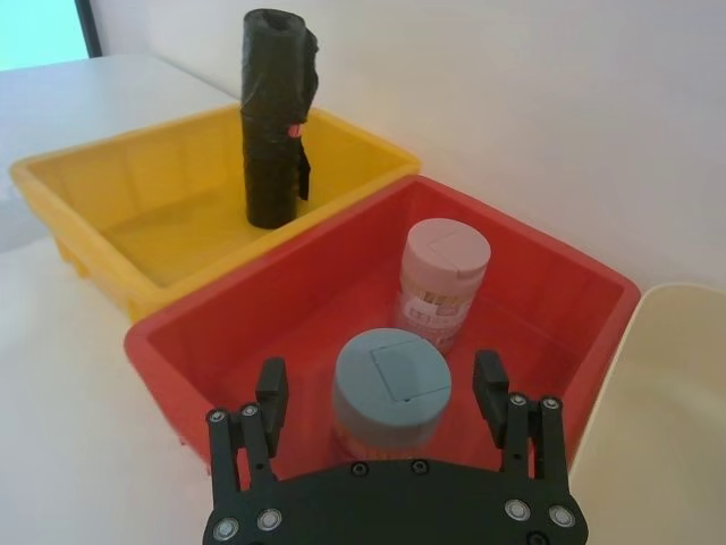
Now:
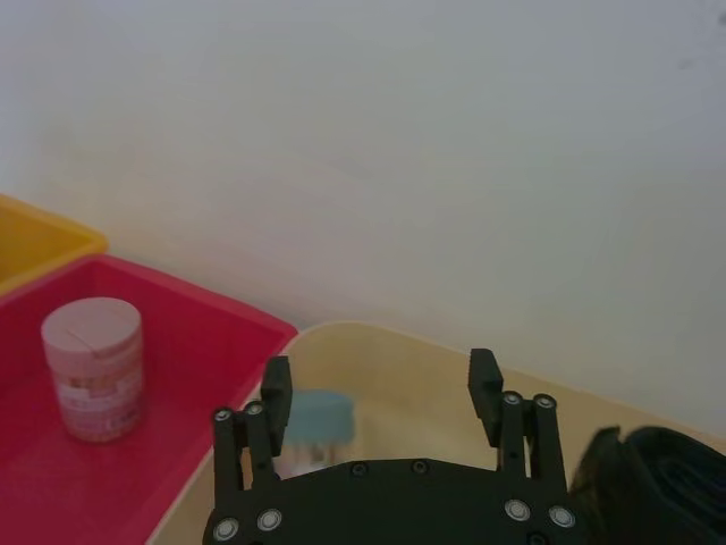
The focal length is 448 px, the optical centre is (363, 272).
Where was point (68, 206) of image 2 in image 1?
[358, 125]
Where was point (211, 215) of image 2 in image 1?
[512, 146]
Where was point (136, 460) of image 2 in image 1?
[454, 379]
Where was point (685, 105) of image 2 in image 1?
out of view
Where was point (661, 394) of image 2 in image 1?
out of view
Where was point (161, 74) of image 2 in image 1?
out of view
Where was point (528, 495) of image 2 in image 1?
on the gripper
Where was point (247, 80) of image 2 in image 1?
out of view
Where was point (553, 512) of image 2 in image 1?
on the gripper
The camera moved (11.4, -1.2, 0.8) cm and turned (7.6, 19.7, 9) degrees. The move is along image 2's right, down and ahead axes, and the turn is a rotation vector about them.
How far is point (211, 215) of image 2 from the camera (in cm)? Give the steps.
In image 1: (512, 146)
Lens distortion: small
With the camera's turn undone = (512, 146) rotated by (-7.6, -19.7, -9) degrees = (336, 204)
Shift in x = 336 - 211 = 125 px
Pixels from centre = 336 - 363 = -27 px
Depth = (focal length × move right - pixels from centre × move ahead) / shift = (448 × 11.4 - (-27) × 0.8) / 125 = (5107.2 - (-21.6)) / 125 = 5128.8 / 125 = 41.0 cm
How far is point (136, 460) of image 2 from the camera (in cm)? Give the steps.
In image 1: (454, 379)
Lens distortion: small
With the camera's turn undone = (454, 379) rotated by (-7.6, -19.7, -9) degrees = (320, 438)
Shift in x = 320 - 136 = 184 px
Pixels from centre = 320 - 363 = -43 px
Depth = (focal length × move right - pixels from centre × move ahead) / shift = (448 × 11.4 - (-43) × 0.8) / 184 = (5107.2 - (-34.4)) / 184 = 5141.6 / 184 = 27.9 cm
